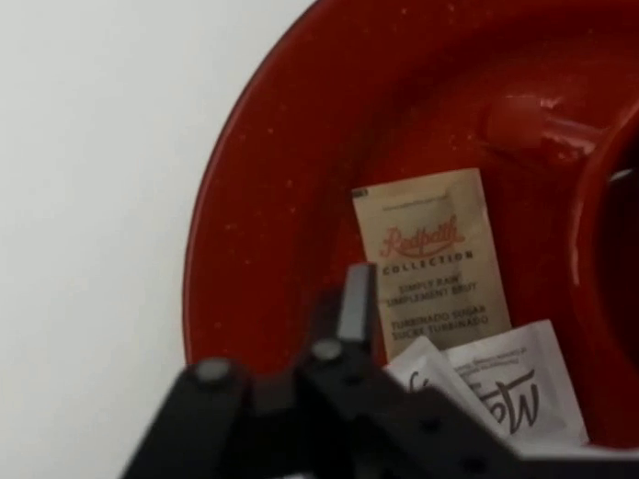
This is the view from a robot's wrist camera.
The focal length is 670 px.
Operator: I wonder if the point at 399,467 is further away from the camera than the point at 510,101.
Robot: no
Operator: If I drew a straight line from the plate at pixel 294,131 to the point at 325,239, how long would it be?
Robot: around 0.038 m
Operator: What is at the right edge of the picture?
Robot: It is part of a red cup with a handle.
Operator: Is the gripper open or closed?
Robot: The gripper looks closed, though it is blurry and partly cut off.
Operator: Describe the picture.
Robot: A blurry dark gripper reaches over a red plate holding a red cup, a tan Redpath sugar packet and white packets, all on a white surface.
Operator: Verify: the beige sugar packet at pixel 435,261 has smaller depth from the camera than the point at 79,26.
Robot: yes
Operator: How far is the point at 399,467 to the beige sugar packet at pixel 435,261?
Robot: around 0.132 m
